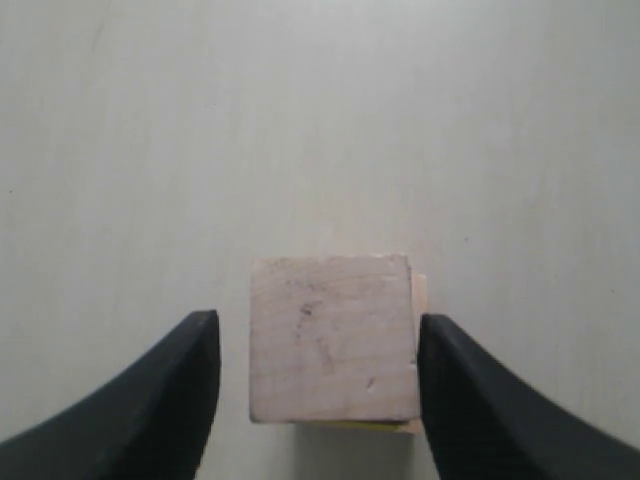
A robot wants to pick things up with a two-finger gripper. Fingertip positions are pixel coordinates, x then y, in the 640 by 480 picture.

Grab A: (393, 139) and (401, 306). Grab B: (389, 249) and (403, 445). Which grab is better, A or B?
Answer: B

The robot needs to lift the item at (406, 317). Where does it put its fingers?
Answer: [[235, 345], [448, 343]]

